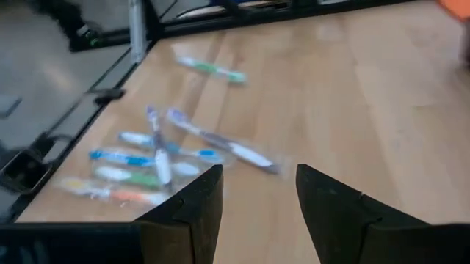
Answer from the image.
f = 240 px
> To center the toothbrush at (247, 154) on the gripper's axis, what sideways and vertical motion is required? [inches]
right by 0.1 inches, down by 2.5 inches
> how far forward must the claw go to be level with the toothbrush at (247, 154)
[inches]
approximately 5.9 inches
